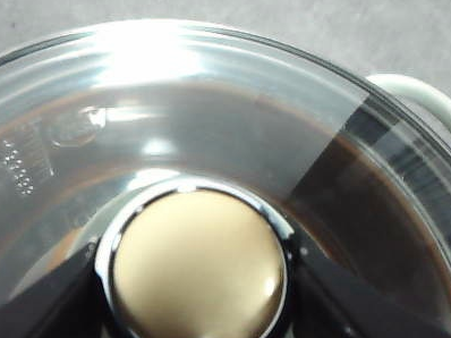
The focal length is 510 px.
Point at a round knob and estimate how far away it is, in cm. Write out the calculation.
Position in the image: (198, 258)
Edges: (113, 276), (283, 276)
Size in pixels = 283 − 113 = 170 px
Real size ≈ 3.6 cm
Depth = focal length × real size ÷ size in pixels = 510 × 3.6 ÷ 170 = 10.8 cm
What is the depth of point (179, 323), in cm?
10.4
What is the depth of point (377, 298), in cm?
9.6
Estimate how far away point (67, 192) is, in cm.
21.4
